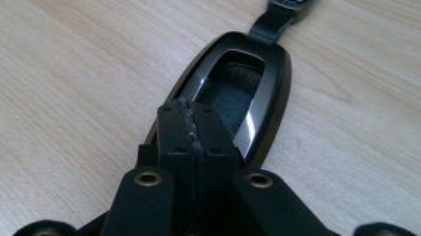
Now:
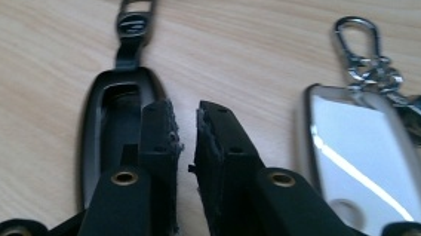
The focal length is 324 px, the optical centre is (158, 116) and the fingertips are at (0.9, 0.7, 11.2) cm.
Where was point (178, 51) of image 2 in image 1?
[344, 33]
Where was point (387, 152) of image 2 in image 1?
out of view
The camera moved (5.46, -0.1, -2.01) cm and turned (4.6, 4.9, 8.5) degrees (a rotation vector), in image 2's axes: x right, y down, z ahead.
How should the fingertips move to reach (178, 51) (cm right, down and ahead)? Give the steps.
Same point in image 1: (344, 33)
Lens distortion: small
Without the rotation = (344, 33) rotated by (-4.6, -4.9, -8.5) degrees = (294, 40)
Parallax in x = 294 − 178 = 116 px
Pixels from centre = 294 − 158 = 136 px
Depth = (focal length × move right − pixels from centre × move ahead) ÷ parallax = (324 × 5.46 − 136 × (-2.01)) ÷ 116 = (1769.04 − (-273.36)) ÷ 116 = 2042.4 ÷ 116 = 17.6 cm
Right of the camera = (x − centre x) × depth ÷ focal length = (178 − 158) × 17.6 ÷ 324 = 1.1 cm
Down from the camera = (y − centre y) × depth ÷ focal length = (51 − 116) × 17.6 ÷ 324 = -3.5 cm
From the fingertips = (right, down, depth) − fingertips = (1.1, -3.5, 17.6) − (0.9, 0.7, 11.2) = (0.2, -4.2, 6.4) cm
Would the fingertips close on that exact spot? no
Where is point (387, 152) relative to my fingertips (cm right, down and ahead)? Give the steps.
Same point in image 1: out of view, so can't triangulate
Estimated depth ≈ 12.0 cm
Right of the camera = (x − centre x) × depth ÷ focal length = (387 − 158) × 12.0 ÷ 324 = 8.5 cm
Down from the camera = (y − centre y) × depth ÷ focal length = (152 − 116) × 12.0 ÷ 324 = 1.3 cm
From the fingertips = (right, down, depth) − fingertips = (8.5, 1.3, 12.0) − (0.9, 0.7, 11.2) = (7.6, 0.6, 0.8) cm
Would the fingertips close on that exact spot? no
